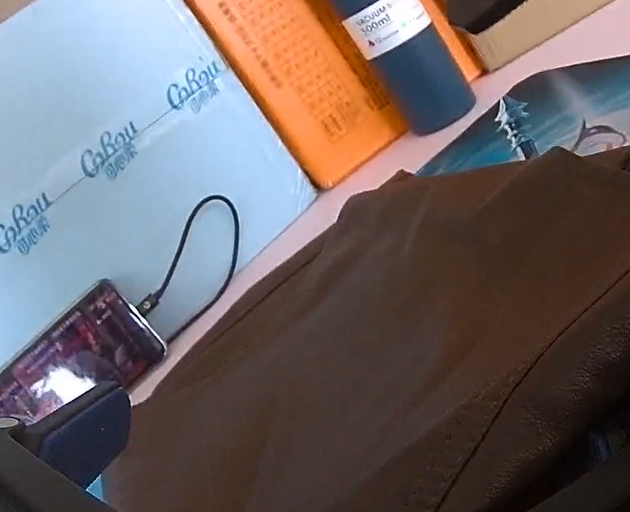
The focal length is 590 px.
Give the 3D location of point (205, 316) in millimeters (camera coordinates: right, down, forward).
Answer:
(-84, 46, 449)

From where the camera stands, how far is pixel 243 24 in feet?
1.558

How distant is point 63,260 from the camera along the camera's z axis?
1.351ft

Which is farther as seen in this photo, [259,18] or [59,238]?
[259,18]

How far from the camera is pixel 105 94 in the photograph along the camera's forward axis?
0.425m

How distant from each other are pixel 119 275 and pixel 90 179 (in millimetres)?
76

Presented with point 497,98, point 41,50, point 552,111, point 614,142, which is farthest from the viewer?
point 497,98

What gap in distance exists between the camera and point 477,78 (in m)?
0.535

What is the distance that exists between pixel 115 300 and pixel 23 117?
0.155 metres

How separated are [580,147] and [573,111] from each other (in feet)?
0.195

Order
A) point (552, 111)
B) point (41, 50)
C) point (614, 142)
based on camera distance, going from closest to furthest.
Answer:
1. point (614, 142)
2. point (552, 111)
3. point (41, 50)

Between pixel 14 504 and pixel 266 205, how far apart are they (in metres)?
0.427

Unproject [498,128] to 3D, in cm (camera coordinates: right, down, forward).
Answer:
(12.8, -8.8, 39.4)

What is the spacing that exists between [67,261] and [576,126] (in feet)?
1.179

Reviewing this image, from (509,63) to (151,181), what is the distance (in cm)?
34.3

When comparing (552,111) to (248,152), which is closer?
(552,111)

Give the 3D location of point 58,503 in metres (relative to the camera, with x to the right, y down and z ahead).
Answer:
(-0.035, 0.034, 0.071)

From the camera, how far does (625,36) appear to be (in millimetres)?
396

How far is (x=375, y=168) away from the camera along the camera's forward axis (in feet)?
1.619

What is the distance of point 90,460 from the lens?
0.371 ft

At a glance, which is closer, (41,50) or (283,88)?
(41,50)

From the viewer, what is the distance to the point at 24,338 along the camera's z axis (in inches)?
15.63

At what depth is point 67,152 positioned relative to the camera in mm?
413
